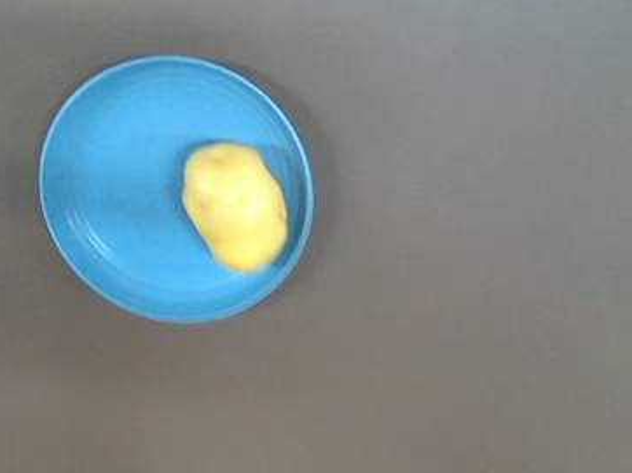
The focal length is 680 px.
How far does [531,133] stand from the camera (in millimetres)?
491

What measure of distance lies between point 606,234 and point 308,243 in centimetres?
21.8

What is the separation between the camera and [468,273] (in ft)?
1.733

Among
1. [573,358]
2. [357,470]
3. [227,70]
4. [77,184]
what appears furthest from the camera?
[357,470]

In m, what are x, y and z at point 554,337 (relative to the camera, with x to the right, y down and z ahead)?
(0.186, 0.080, 0.547)

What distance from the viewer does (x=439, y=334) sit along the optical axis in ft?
1.795

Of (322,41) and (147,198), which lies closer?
(322,41)

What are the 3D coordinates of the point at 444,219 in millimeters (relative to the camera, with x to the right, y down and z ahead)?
(94, -12, 513)

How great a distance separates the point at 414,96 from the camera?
48.2cm

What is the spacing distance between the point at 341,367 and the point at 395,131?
19.8cm

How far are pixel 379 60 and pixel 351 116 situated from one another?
4.2cm

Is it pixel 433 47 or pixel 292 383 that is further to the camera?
pixel 292 383

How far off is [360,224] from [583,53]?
0.616ft

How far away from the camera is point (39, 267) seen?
0.529 m

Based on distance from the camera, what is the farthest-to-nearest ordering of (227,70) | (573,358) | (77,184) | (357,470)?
1. (357,470)
2. (573,358)
3. (77,184)
4. (227,70)

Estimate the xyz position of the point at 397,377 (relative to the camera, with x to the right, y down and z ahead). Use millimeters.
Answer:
(66, 117, 562)

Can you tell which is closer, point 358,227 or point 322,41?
point 322,41

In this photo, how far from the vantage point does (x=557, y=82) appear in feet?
1.568

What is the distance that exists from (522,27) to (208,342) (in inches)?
12.98

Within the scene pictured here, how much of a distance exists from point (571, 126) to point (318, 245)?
195 millimetres

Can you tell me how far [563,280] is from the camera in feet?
1.737

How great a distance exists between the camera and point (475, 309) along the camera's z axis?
0.539 meters

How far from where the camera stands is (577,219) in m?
0.513
